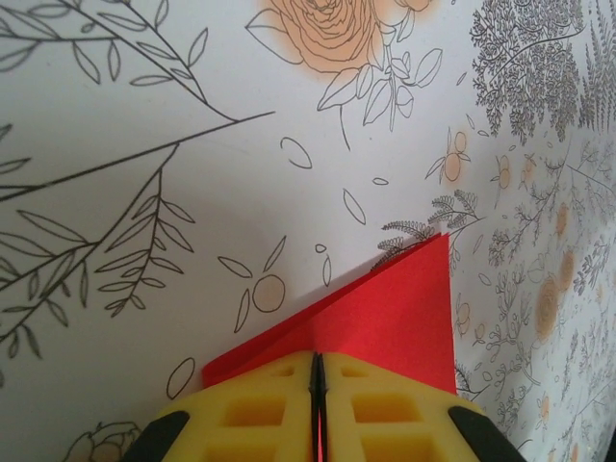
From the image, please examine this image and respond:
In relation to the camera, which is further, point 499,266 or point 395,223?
point 499,266

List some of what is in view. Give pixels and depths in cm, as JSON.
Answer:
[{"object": "red paper", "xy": [395, 308], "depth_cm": 11.7}]

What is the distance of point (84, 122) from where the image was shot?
0.200 ft

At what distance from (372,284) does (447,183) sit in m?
0.054

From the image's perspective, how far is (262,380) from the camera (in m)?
0.074

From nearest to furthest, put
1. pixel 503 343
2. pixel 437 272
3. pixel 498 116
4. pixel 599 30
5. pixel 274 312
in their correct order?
1. pixel 274 312
2. pixel 437 272
3. pixel 498 116
4. pixel 503 343
5. pixel 599 30

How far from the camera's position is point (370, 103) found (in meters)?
0.107

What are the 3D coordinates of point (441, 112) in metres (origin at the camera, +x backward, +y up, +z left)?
(-0.132, 0.042, -0.046)

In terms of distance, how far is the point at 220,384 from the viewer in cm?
7.3

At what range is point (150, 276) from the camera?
0.229 ft

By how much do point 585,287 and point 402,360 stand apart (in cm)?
24.1

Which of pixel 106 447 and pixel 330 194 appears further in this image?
pixel 330 194

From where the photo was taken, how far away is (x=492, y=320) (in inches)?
6.82

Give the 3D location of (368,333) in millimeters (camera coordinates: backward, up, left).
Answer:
(-109, -30, -17)

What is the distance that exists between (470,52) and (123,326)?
14.9 centimetres

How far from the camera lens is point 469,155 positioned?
148 mm

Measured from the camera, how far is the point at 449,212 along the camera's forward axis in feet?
0.459

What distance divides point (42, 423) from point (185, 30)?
2.87 inches
